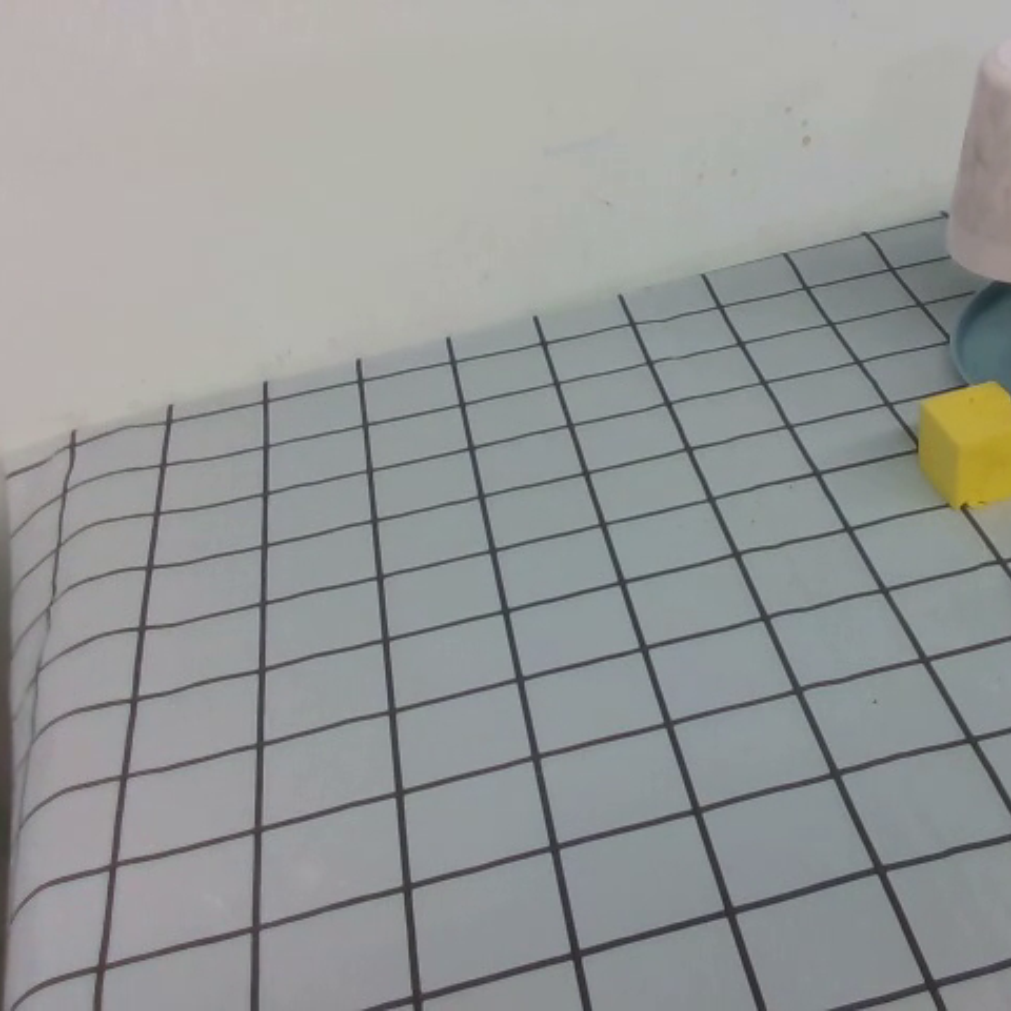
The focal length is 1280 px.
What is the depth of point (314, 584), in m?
0.545
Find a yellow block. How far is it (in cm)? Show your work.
Pixel: (980, 441)
Opposite edges: (966, 387), (990, 501)
Size in pixels = √((990 − 966)² + (501 − 387)²) = 116 px
Physical size ≈ 4.9 cm
Distance = focal length × physical size / size in pixels = 1280 × 4.9 / 116 = 54.1 cm
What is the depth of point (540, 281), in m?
0.705
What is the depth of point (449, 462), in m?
0.607
